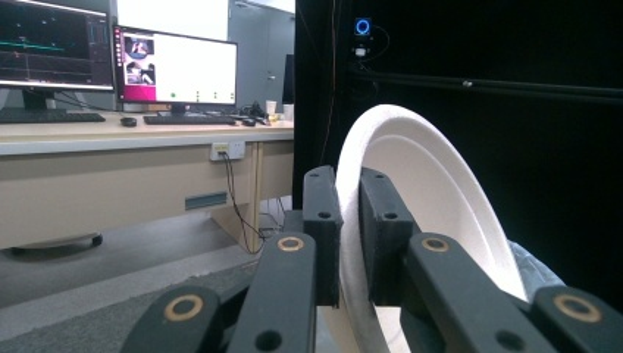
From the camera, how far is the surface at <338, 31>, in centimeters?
135.7

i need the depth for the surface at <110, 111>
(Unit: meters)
1.604

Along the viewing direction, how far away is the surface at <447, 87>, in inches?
44.6

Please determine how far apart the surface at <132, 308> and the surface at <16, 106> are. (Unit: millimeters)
1060

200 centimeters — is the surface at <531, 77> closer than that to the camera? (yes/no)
yes

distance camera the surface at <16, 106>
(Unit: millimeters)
1444

